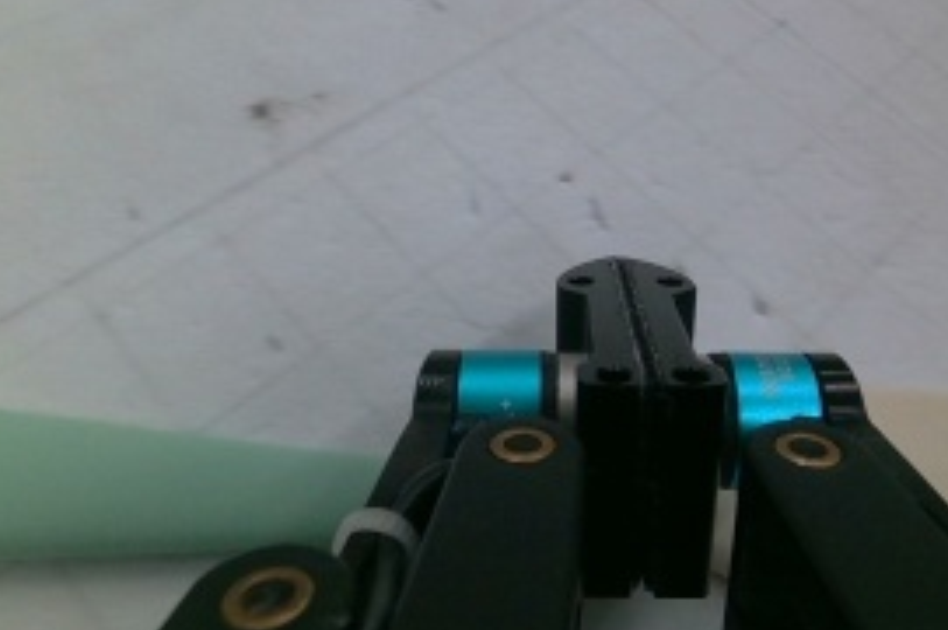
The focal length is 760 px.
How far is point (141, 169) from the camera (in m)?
0.120
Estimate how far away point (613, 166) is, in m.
0.135
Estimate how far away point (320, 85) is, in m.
0.134
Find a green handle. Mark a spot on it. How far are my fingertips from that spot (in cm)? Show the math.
Where the fingertips would meet: pixel (610, 341), depth ≈ 11.4 cm
Green handle: pixel (68, 477), depth ≈ 9.3 cm
Forward = object depth - fingertip depth = 9.3 - 11.4 = -2.1 cm
Right of the fingertips ≈ -6.9 cm
Down from the fingertips ≈ 1.6 cm
Straight-line distance = √(forward² + right² + down²) = √((-2.1)² + (-6.9)² + 1.6²) = 7.4 cm
